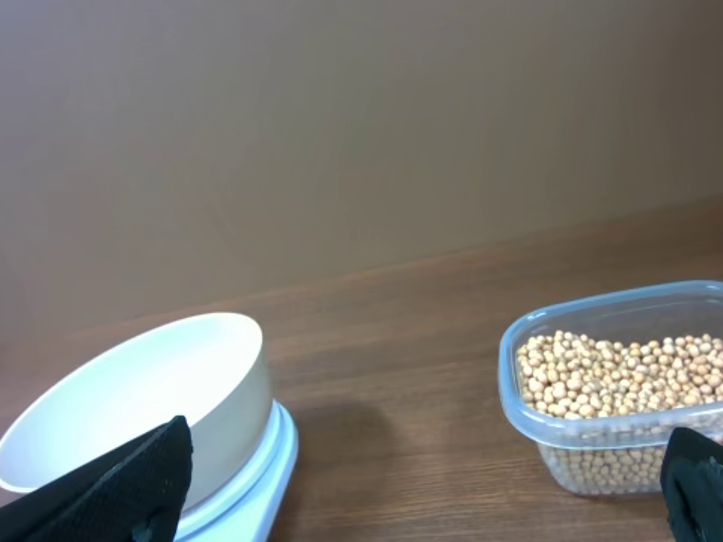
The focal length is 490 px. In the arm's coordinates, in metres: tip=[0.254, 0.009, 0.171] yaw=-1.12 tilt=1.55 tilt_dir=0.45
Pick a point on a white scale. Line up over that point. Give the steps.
White scale: pixel (234, 514)
Spot straight below the gripper: below the picture
Error right in the picture ≈ -0.167 m
Error up in the picture ≈ 0.135 m
Picture right, in the arm's axes = (cos(yaw), sin(yaw)) = (cos(-1.12), sin(-1.12)) = (0.436, -0.900)
Picture up, in the arm's axes = (-sin(yaw), cos(yaw)) = (0.900, 0.436)
Move = error right × picture right + error up × picture up = -0.167 × (0.436, -0.900) + 0.135 × (0.900, 0.436) = (0.049, 0.209) m
New position = tip + move = (0.254, 0.009) + (0.049, 0.209) = (0.303, 0.218) m
Distance to move = √(0.049² + 0.209²) = 0.215 m
Lined up before the move (within 0.02 m)? 0.215 ≥ 0.02, so no
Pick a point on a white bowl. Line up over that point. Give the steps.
White bowl: pixel (187, 369)
Spot straight below the gripper: below the picture
Error right in the picture ≈ -0.233 m
Error up in the picture ≈ 0.247 m
Picture right, in the arm's axes = (cos(yaw), sin(yaw)) = (cos(-1.12), sin(-1.12)) = (0.436, -0.900)
Picture up, in the arm's axes = (-sin(yaw), cos(yaw)) = (0.900, 0.436)
Move = error right × picture right + error up × picture up = -0.233 × (0.436, -0.900) + 0.247 × (0.900, 0.436) = (0.121, 0.317) m
New position = tip + move = (0.254, 0.009) + (0.121, 0.317) = (0.375, 0.326) m
Distance to move = √(0.121² + 0.317²) = 0.339 m
Lined up before the move (within 0.02 m)? 0.339 ≥ 0.02, so no
